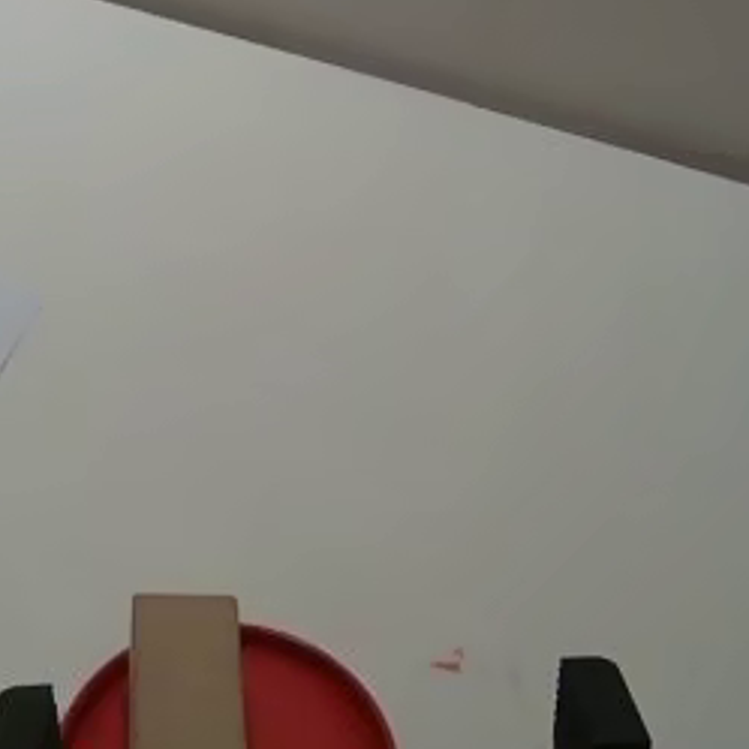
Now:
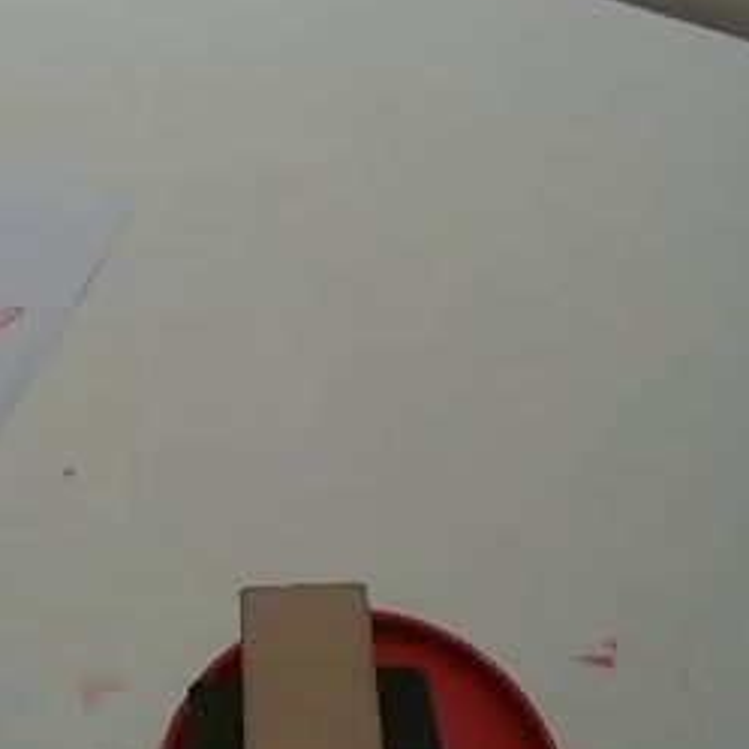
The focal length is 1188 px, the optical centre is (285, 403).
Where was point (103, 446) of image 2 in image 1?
[19, 499]
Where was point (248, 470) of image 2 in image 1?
[145, 516]
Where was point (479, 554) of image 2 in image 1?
[346, 582]
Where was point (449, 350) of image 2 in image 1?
[322, 410]
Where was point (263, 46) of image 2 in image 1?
[162, 152]
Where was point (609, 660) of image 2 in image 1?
[456, 665]
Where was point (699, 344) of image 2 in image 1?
[540, 399]
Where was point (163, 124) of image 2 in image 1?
[73, 222]
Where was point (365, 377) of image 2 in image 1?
[248, 435]
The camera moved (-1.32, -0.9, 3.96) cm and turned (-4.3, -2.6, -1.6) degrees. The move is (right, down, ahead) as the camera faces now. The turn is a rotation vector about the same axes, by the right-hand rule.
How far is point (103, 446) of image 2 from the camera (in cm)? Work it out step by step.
In image 1: (19, 499)
Lens distortion: small
Corrected for the turn = (19, 499) rotated by (4.3, 2.6, 1.6) degrees = (75, 403)
Disparity in y = 403 - 446 = -43 px
Pixels from centre = 403 - 403 = 0 px
Depth = (focal length * move down - pixels from centre * move ahead) / disparity = (1188 * (-0.9) - 0 * 3.96) / (-43) = (-1069.2 - 0) / (-43) = -1069.2 / (-43) = 24.9 cm
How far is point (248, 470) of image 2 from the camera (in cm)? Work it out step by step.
In image 1: (145, 516)
Lens distortion: small
Corrected for the turn = (145, 516) rotated by (4.3, 2.6, 1.6) degrees = (198, 423)
Disparity in x = 198 - 248 = -50 px
Pixels from centre = 198 - 285 = -87 px
Depth = (focal length * move right - pixels from centre * move ahead) / disparity = (1188 * (-1.32) - (-87) * 3.96) / (-50) = (-1568.16 - (-344.52)) / (-50) = -1223.64 / (-50) = 24.5 cm
